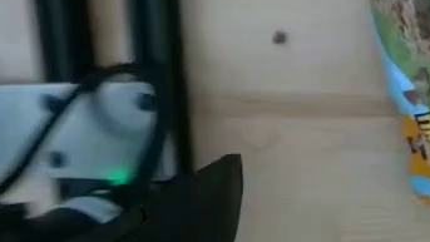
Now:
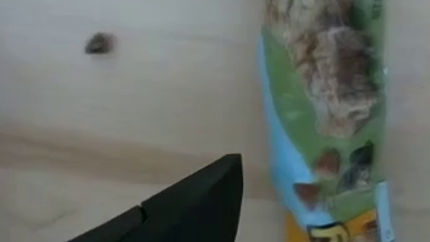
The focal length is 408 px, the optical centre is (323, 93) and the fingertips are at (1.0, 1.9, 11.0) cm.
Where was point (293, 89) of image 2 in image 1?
[394, 38]
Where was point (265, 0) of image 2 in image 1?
out of view
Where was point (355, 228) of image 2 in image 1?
out of view
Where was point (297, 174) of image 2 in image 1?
[404, 86]
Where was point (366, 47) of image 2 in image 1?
out of view
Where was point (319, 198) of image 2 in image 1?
[418, 97]
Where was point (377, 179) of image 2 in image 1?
out of view
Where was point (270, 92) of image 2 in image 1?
[381, 43]
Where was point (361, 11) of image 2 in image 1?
out of view
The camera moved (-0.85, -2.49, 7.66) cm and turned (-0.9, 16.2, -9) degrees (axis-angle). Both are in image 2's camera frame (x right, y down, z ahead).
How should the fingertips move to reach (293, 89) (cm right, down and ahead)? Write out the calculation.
Same point in image 1: (394, 38)
Lens distortion: small
Corrected for the turn = (394, 38) rotated by (0.9, -16.2, 9) degrees = (286, 35)
Shift in y = 35 − 89 = -54 px
Pixels from centre = 35 − 93 = -58 px
Depth = (focal length × move down − pixels from centre × move ahead) / shift = (408 × (-2.49) − (-58) × 7.66) / (-54) = (-1015.92 − (-444.28)) / (-54) = -571.64 / (-54) = 10.6 cm
Right of the camera = (x − centre x) × depth / focal length = (293 − 323) × 10.6 / 408 = -0.8 cm
Down from the camera = (y − centre y) × depth / focal length = (89 − 93) × 10.6 / 408 = -0.1 cm
From the fingertips = (right, down, depth) − fingertips = (-0.8, -0.1, 10.6) − (1.0, 1.9, 11.0) = (-1.8, -2.0, -0.4) cm
If I closed now, would that point be between the fingertips? no
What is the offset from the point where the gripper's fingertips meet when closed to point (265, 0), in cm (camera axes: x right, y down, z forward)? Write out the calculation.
Same point in image 1: out of view, so can't triangulate
Estimated depth ≈ 10.8 cm
Right of the camera = (x − centre x) × depth / focal length = (265 − 323) × 10.8 / 408 = -1.5 cm
Down from the camera = (y − centre y) × depth / focal length = (0 − 93) × 10.8 / 408 = -2.5 cm
From the fingertips = (right, down, depth) − fingertips = (-1.5, -2.5, 10.8) − (1.0, 1.9, 11.0) = (-2.5, -4.4, -0.2) cm
If I closed now, would that point be between the fingertips? no
